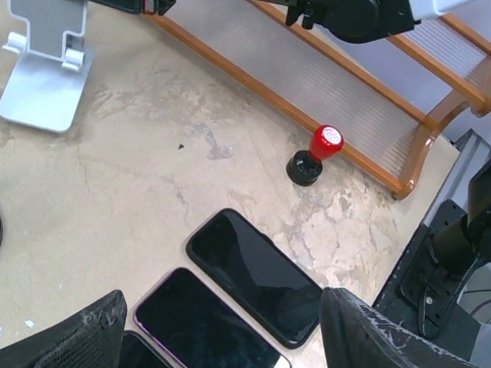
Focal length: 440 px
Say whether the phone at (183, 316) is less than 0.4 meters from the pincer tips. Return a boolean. true
